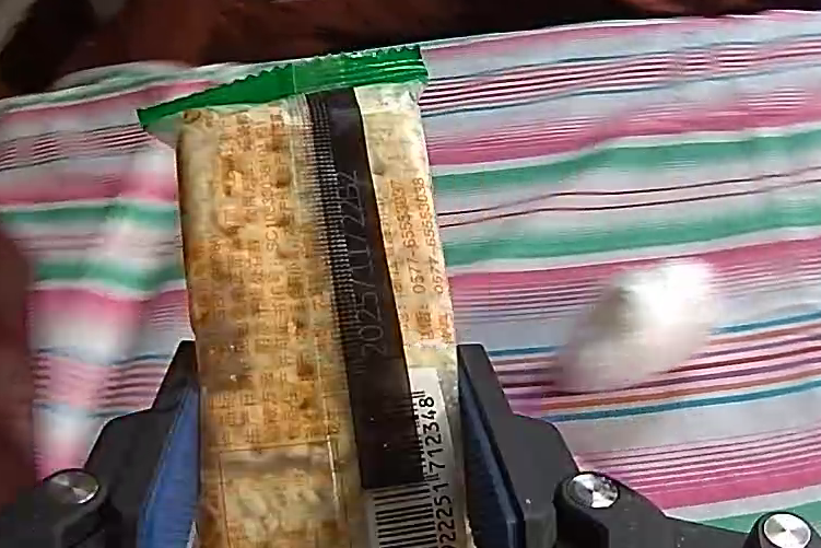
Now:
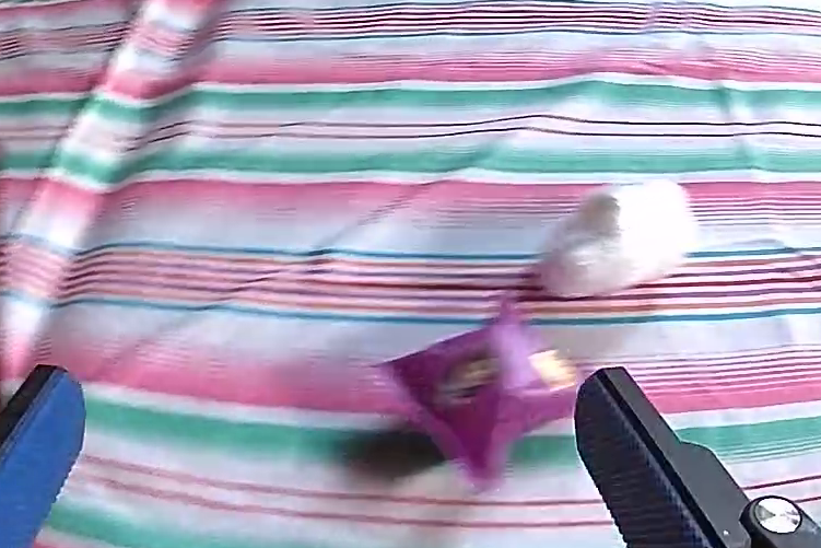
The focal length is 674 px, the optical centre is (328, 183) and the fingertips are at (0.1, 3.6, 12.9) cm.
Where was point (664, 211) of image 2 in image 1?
[682, 296]
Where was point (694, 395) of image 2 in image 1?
[720, 484]
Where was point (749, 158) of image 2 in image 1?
[781, 214]
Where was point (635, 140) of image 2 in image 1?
[662, 208]
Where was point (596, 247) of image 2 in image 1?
[620, 336]
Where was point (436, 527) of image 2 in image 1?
out of view
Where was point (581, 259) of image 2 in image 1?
[605, 350]
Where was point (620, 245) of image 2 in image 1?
[645, 331]
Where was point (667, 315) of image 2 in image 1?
[696, 399]
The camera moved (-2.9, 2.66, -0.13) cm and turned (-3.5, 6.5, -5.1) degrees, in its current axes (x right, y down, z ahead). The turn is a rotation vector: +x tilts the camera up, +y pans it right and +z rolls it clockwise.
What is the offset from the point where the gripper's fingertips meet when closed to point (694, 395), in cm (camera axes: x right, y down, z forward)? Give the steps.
Match in image 1: (720, 484)
Lens distortion: too large to triangulate
Depth by eye ≈ 21.4 cm
Right of the camera ≈ 13.6 cm
Down from the camera ≈ 7.9 cm
Offset = (right, down, depth) − fingertips = (13.6, 7.9, 21.4) − (0.1, 3.6, 12.9) = (13.5, 4.3, 8.5) cm
Would closing now pinch that exact spot? no
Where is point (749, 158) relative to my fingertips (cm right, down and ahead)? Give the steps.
Match in image 1: (781, 214)
Lens distortion: too large to triangulate
Depth by eye ≈ 28.0 cm
Right of the camera ≈ 20.4 cm
Down from the camera ≈ -1.2 cm
Offset = (right, down, depth) − fingertips = (20.4, -1.2, 28.0) − (0.1, 3.6, 12.9) = (20.3, -4.8, 15.1) cm
Would closing now pinch that exact spot? no
